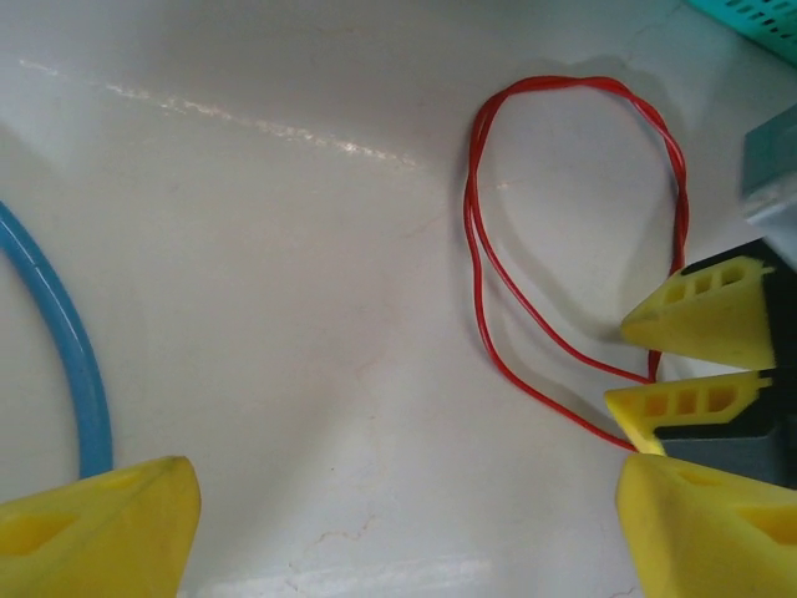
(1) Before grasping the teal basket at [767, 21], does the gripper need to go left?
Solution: nope
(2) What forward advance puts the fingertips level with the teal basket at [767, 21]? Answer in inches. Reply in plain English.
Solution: About 10.9 inches, forward only.
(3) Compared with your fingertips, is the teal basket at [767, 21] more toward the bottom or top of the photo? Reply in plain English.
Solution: The teal basket at [767, 21] is nearer the top of the photo than the fingertips.
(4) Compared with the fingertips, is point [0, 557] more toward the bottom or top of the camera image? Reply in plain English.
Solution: Point [0, 557] is closer to the bottom edge than the fingertips.
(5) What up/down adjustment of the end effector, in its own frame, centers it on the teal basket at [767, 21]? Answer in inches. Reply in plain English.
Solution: 3.8 inches up relative to the gripper axis.
